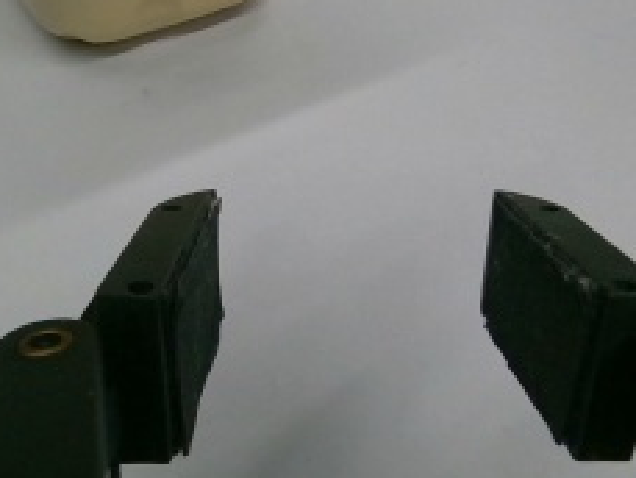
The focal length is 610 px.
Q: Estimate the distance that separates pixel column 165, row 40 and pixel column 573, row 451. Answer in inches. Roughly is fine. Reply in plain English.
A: The segment joining pixel column 165, row 40 and pixel column 573, row 451 has a length of 7 in.
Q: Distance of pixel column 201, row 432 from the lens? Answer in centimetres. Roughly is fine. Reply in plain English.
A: Looking through the camera, pixel column 201, row 432 is about 13 cm away.
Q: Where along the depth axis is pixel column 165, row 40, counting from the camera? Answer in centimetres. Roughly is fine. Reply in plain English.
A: From the viewpoint of this photo, pixel column 165, row 40 is 20 cm away.
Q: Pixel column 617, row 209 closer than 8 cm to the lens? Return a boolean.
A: false
